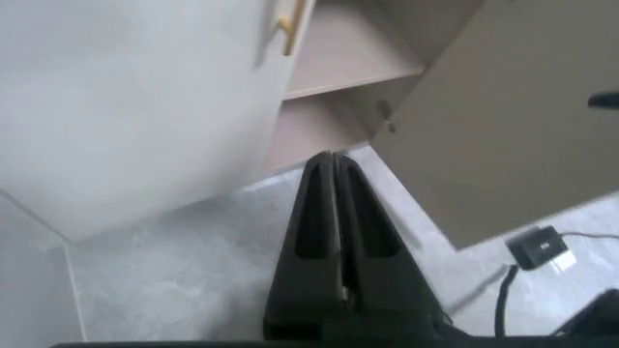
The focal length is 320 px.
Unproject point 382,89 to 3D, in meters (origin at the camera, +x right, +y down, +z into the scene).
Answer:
(0.192, -0.227, 0.812)

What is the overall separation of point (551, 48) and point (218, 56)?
1.694 ft

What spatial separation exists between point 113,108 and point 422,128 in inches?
24.96

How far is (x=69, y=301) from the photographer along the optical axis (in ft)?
1.930

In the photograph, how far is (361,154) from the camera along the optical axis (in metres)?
1.003

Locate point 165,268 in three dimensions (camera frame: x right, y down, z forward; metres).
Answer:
(-0.331, 0.213, 0.724)

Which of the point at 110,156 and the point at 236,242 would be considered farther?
the point at 236,242

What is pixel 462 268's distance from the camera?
97.8 cm

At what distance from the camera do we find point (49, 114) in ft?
1.088

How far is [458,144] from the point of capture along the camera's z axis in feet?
2.276

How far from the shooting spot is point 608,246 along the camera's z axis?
4.103 feet

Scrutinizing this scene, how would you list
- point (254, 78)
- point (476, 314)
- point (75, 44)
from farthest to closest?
point (476, 314), point (254, 78), point (75, 44)

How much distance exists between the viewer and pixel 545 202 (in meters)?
0.600

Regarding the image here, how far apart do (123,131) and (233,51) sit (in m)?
0.182

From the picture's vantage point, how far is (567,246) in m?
1.096

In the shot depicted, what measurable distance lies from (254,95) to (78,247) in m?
0.543

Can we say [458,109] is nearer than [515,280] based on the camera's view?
Yes

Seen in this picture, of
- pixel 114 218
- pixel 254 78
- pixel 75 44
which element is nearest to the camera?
pixel 75 44

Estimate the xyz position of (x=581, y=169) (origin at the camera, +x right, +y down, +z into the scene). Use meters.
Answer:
(0.469, -0.012, 0.529)

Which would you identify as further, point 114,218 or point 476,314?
point 476,314

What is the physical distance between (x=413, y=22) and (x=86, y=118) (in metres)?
0.647

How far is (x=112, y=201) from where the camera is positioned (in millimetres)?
545

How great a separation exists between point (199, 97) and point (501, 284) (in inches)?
41.80
